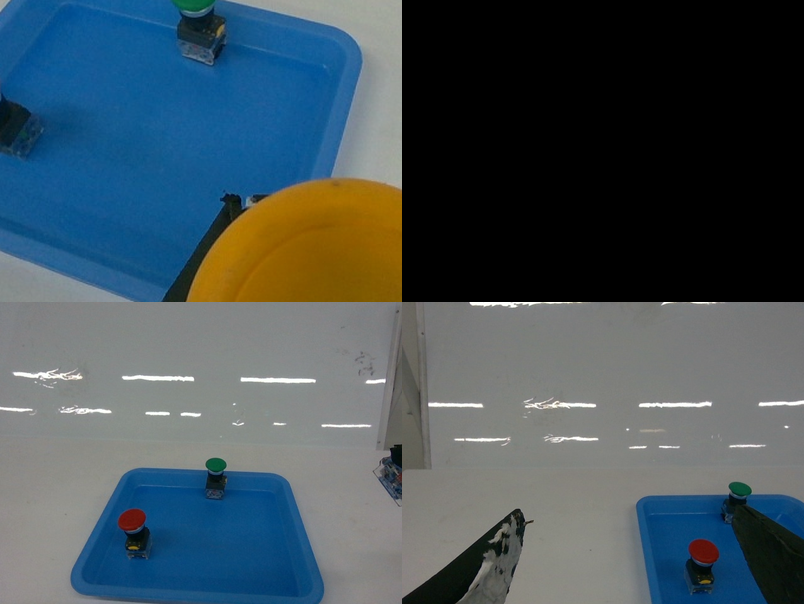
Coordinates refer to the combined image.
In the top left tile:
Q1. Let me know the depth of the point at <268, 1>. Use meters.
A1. 0.462 meters or so.

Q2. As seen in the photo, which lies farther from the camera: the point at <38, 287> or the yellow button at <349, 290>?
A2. Farther: the point at <38, 287>

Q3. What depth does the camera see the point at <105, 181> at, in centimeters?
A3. 38.6 centimeters or so.

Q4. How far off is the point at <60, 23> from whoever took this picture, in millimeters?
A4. 478 millimeters, roughly.

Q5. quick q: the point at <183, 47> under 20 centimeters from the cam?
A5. No.

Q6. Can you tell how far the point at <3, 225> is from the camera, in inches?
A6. Around 14.9 inches.

